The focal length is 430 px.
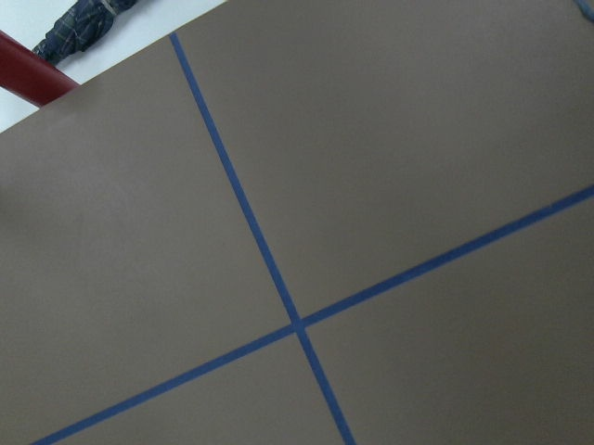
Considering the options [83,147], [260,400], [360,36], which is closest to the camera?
[260,400]

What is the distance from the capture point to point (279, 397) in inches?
16.78

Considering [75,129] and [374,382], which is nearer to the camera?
[374,382]

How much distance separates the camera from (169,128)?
1.683 ft

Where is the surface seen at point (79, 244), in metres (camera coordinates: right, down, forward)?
(-0.259, 0.023, 0.512)

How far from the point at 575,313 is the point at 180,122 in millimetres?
452

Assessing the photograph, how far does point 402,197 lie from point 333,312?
135mm

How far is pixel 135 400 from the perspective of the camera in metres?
0.46

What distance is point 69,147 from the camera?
54.2 centimetres

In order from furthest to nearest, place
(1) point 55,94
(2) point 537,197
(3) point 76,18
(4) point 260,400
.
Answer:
(3) point 76,18
(1) point 55,94
(4) point 260,400
(2) point 537,197

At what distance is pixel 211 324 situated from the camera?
0.46 meters

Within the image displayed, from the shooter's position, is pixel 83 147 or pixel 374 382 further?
pixel 83 147

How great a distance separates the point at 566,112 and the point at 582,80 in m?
0.04

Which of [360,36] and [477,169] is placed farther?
[360,36]

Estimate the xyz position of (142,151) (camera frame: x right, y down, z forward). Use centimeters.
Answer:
(-18.5, -8.8, 51.6)

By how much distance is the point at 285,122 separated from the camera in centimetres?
47.9

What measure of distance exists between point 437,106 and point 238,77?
0.742 ft

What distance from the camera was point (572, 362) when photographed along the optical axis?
37.3cm

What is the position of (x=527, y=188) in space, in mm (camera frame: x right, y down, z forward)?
(218, -34, 408)

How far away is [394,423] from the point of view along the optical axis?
398mm

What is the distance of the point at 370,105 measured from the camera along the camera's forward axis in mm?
460

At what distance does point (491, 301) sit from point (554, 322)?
5.4cm

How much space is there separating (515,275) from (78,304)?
0.47 meters
